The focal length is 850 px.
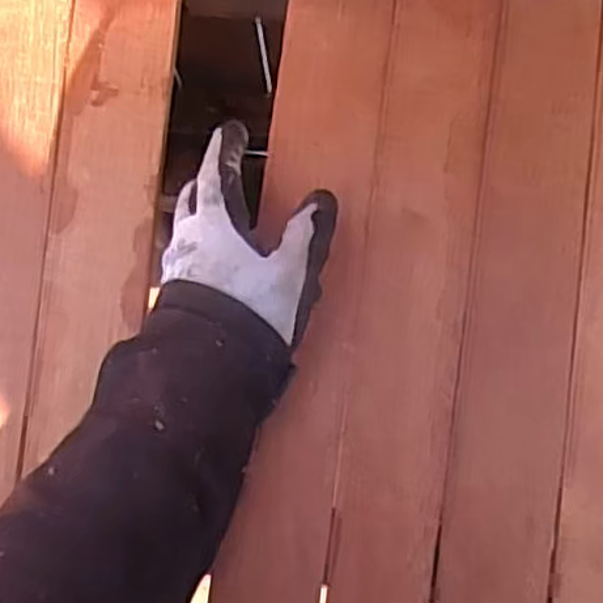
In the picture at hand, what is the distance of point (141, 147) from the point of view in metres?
0.496

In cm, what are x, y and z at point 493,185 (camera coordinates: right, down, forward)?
(10.9, -6.6, 48.2)

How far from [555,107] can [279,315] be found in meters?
0.216

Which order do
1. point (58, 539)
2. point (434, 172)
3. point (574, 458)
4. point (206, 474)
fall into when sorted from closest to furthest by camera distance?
point (58, 539) < point (206, 474) < point (574, 458) < point (434, 172)

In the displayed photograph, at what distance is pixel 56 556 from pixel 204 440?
0.083m

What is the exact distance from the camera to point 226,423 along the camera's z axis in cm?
40.0

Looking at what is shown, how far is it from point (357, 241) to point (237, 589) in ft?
0.642

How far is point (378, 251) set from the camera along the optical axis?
0.472 meters

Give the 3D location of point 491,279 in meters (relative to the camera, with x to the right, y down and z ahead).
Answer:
(0.104, -0.012, 0.465)

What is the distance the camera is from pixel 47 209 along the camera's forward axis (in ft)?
1.614

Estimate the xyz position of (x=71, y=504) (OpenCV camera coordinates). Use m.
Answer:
(-0.096, 0.084, 0.352)

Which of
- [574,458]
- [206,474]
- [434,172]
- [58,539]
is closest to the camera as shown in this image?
[58,539]

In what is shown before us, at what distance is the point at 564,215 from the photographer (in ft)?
1.553

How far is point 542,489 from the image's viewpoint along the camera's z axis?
42.8cm

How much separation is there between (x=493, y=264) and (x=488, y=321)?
3.3 cm

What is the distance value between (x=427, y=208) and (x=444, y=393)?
0.106m

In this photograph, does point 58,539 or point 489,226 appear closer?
point 58,539

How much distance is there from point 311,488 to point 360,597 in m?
0.058

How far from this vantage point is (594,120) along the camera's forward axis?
1.612 ft

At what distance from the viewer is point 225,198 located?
44.7 centimetres

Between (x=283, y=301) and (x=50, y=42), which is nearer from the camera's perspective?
(x=283, y=301)

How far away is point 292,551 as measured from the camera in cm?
42.8

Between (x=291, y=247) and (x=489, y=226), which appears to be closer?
(x=291, y=247)
